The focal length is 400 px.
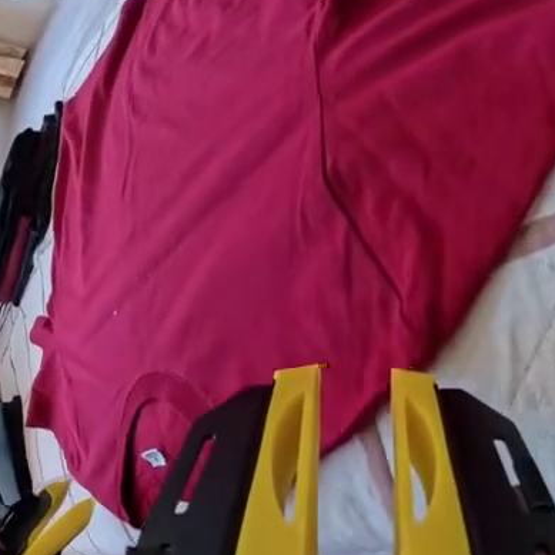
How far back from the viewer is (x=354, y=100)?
376 millimetres

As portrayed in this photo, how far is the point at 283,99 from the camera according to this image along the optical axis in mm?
445

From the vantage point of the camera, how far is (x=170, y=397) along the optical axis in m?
0.57

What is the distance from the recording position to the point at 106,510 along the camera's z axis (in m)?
0.75

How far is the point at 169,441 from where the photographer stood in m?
0.56

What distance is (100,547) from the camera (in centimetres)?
81.8

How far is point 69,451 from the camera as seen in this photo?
2.883 ft
